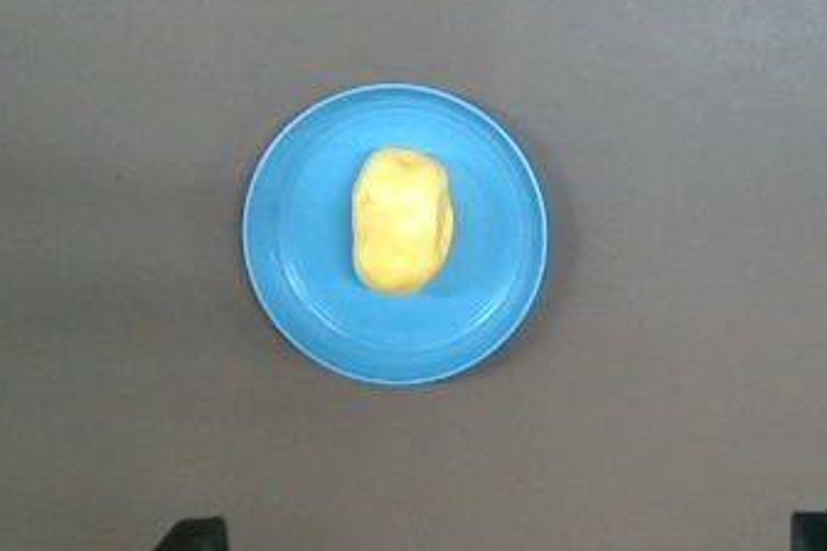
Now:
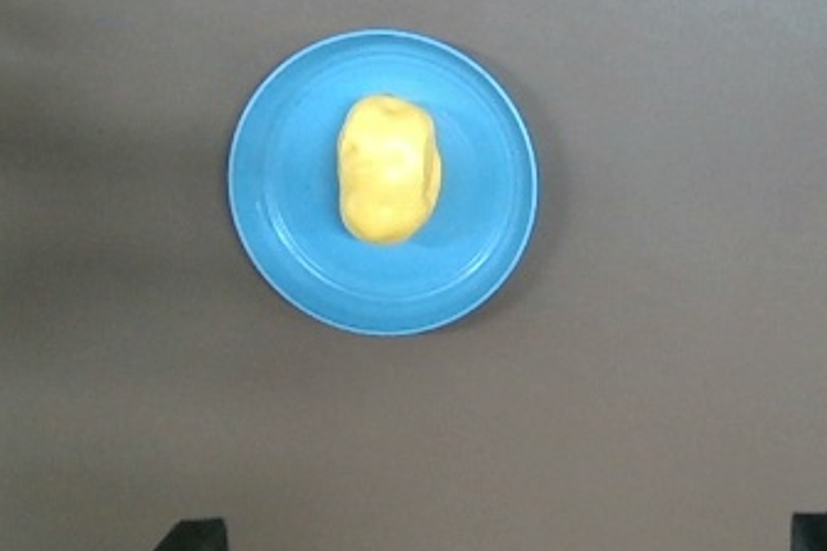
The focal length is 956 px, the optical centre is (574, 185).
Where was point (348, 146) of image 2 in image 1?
[363, 197]
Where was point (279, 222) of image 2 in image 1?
[291, 270]
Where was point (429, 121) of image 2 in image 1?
[443, 174]
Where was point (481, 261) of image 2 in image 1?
[490, 313]
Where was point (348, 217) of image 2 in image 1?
[360, 267]
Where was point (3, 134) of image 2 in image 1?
[21, 178]
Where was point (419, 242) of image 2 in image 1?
[430, 292]
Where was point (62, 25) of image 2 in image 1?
[84, 73]
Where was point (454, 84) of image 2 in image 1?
[467, 138]
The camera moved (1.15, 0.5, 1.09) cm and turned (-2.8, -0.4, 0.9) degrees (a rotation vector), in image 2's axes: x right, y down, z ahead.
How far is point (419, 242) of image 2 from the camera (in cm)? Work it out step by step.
In image 1: (430, 292)
Lens distortion: small
With the camera's turn undone = (430, 292) rotated by (2.8, 0.4, -0.9) degrees = (439, 247)
Parallax in x = 439 − 419 = 20 px
Pixels from centre = 439 − 574 = -135 px
Depth = (focal length × move right − pixels from centre × move ahead) ÷ parallax = (956 × 1.15 − (-135) × 1.09) ÷ 20 = (1099.4 − (-147.15)) ÷ 20 = 1246.55 ÷ 20 = 62.3 cm
